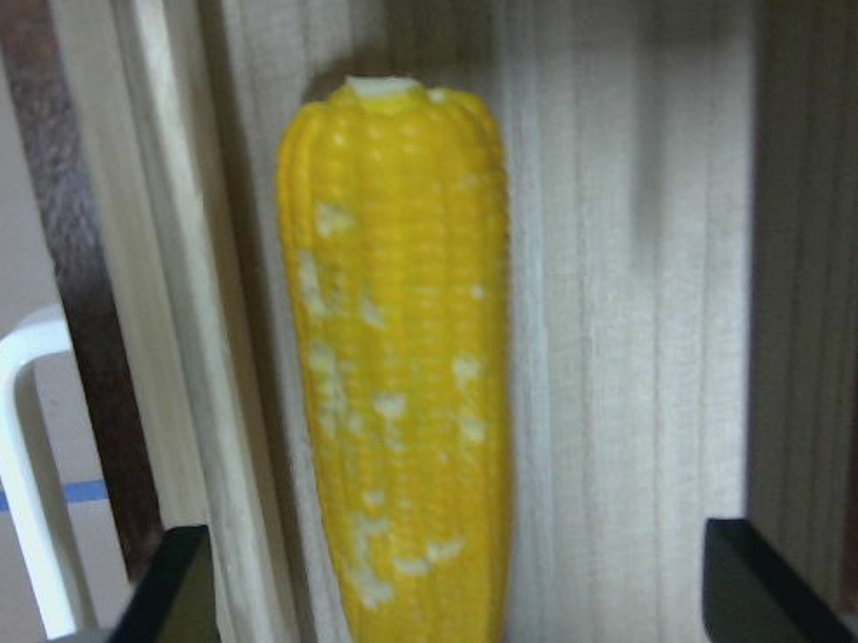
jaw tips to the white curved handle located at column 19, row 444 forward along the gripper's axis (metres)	0.015
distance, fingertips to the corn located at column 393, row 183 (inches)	2.8
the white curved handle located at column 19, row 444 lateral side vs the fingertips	left
